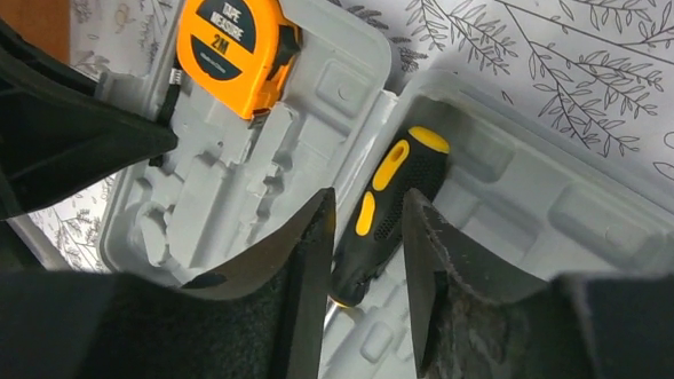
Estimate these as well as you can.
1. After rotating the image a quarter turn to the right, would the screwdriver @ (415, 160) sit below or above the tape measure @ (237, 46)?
Below
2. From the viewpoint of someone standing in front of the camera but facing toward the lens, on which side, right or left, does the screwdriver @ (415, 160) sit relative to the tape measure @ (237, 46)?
Left
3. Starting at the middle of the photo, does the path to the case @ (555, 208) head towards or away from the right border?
Towards
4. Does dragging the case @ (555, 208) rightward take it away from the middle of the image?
Yes
